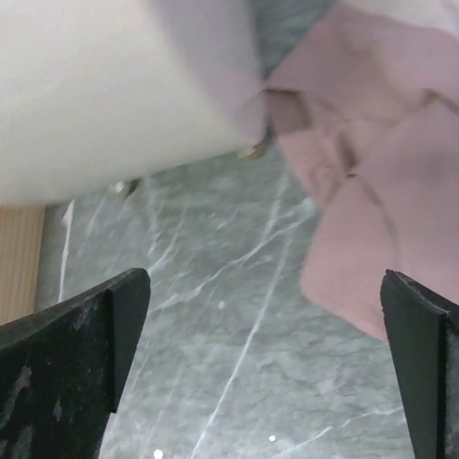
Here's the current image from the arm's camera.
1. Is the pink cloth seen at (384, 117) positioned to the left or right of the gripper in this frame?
Right.
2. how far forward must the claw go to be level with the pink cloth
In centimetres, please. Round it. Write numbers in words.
Nineteen centimetres.
